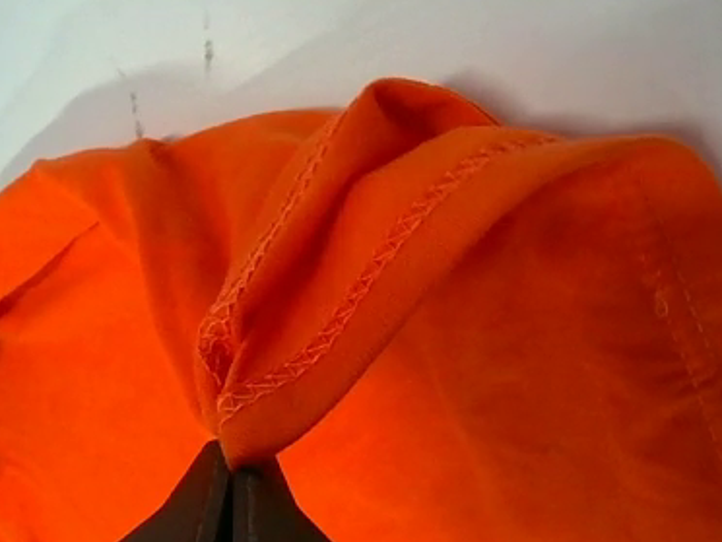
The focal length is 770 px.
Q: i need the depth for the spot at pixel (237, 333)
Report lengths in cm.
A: It's about 14.1 cm away.
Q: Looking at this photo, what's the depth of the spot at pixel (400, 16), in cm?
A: Roughly 18.4 cm.
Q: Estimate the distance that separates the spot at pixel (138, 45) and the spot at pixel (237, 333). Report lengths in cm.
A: Roughly 13.4 cm in a straight line.
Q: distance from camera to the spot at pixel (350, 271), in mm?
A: Maybe 145 mm.
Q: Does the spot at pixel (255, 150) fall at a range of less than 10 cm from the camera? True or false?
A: false
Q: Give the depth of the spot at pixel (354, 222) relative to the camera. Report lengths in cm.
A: It's about 15.4 cm away.
